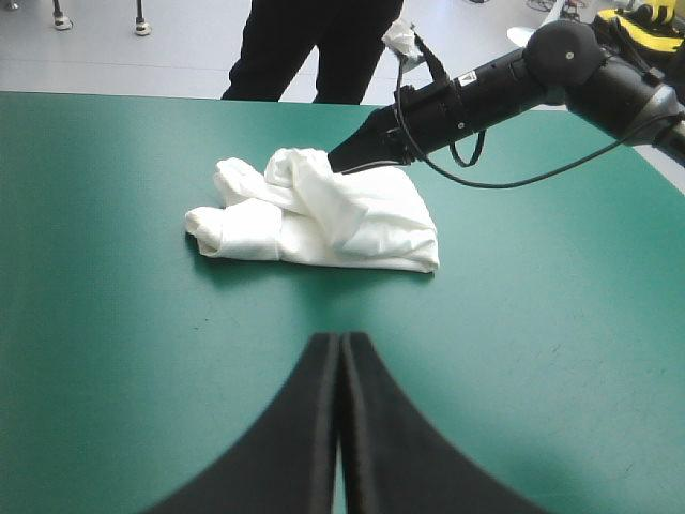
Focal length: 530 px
(1) How much distance lies between the surface at (x=572, y=473) and the spot at pixel (x=353, y=221), point to point? Reply in plain English.
Solution: About 12.3in.
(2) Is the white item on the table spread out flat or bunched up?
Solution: Bunched up
(3) Now find how far the surface at (x=651, y=439) is from the surface at (x=658, y=267). Reply in plain English.
Solution: approx 11.3in
(4) How far into the scene is the spot at pixel (x=353, y=221), counting from the camera? Reply in plain English.
Solution: The camera is 22.6in from the spot at pixel (x=353, y=221).
(5) Which is nearer to us in this shot, the surface at (x=533, y=463) or the surface at (x=192, y=283)? Reply in plain English.
Solution: It looks like the surface at (x=533, y=463) is nearer.
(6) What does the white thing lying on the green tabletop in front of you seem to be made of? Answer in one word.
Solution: Fabric
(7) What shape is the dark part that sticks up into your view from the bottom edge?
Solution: A pointed wedge, like a triangle
